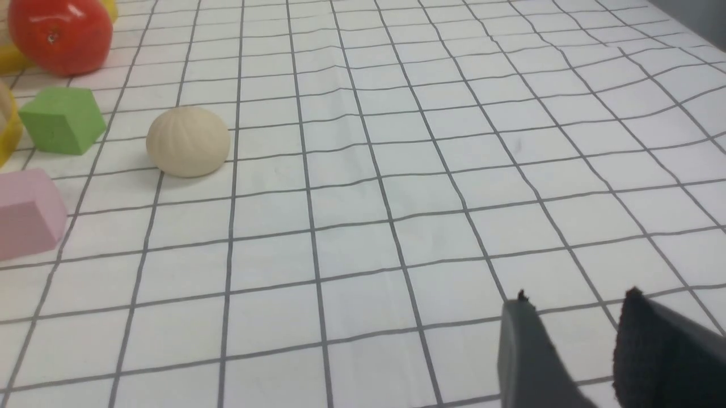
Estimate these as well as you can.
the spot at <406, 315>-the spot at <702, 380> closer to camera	the spot at <702, 380>
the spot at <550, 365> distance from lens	8.8 cm
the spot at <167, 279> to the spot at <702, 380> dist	26.1 cm
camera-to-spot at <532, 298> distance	26.8 cm
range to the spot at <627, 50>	46.7 cm
